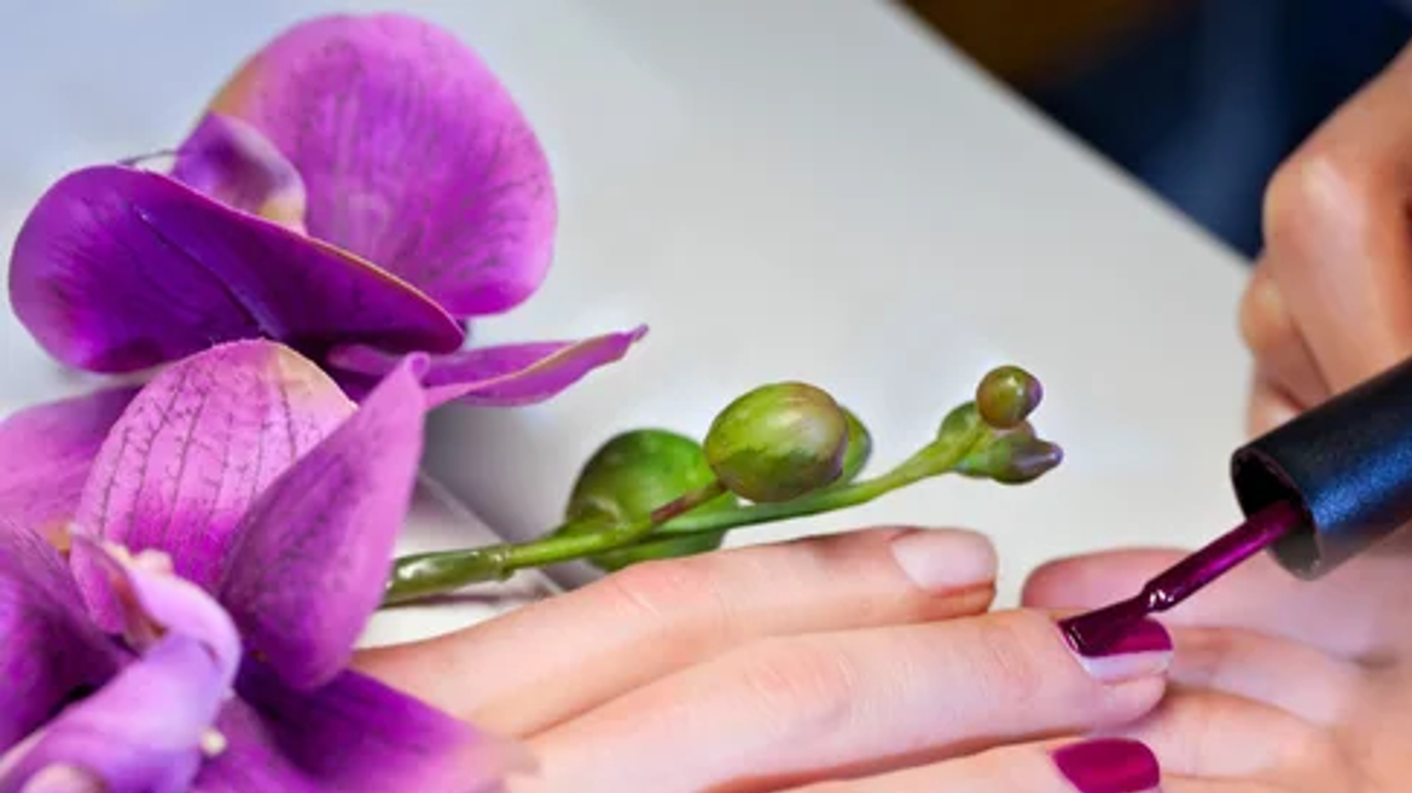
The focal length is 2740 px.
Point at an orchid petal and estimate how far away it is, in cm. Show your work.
Position in the image: (408, 155)
Opposite edges: (277, 39), (541, 277)
Apparent size = √((541 − 277)² + (277 − 39)²) = 355 px
True size ≈ 4.0 cm
Distance = focal length × true size ÷ apparent size = 2740 × 4.0 ÷ 355 = 30.9 cm
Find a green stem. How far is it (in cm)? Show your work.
Position in the image: (658, 527)
Opposite edges: (390, 585), (989, 434)
Apparent size = √((989 − 390)² + (585 − 434)²) = 618 px
True size ≈ 6.8 cm
Distance = focal length × true size ÷ apparent size = 2740 × 6.8 ÷ 618 = 30.1 cm
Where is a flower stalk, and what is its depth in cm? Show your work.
Position in the image: (704, 515)
Opposite edges: (390, 585), (1029, 428)
Apparent size = √((1029 − 390)² + (585 − 428)²) = 658 px
True size ≈ 7.2 cm
Distance = focal length × true size ÷ apparent size = 2740 × 7.2 ÷ 658 = 30.0 cm
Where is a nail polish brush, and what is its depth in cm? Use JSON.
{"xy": [1337, 477], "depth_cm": 31.8}
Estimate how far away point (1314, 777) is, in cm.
34.1
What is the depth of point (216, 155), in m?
0.303
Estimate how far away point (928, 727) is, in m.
0.313
